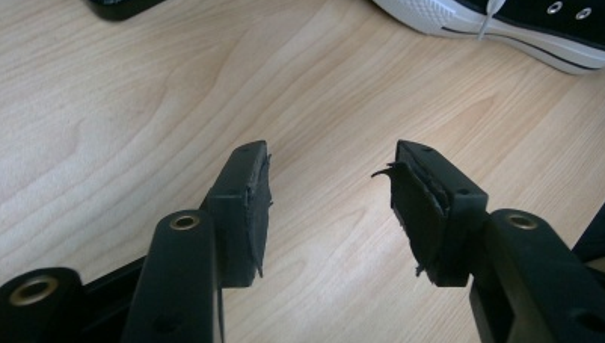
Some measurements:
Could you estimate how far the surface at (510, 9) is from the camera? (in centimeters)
Somewhere near 22.1 cm.

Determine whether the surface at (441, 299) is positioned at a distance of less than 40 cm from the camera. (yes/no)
yes

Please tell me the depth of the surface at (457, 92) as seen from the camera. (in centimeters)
Roughly 24.1 cm from the viewpoint.

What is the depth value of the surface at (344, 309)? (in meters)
Depth: 0.183 m.

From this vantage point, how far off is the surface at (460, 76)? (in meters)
The depth is 0.245 m.

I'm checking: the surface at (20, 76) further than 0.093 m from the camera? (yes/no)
yes

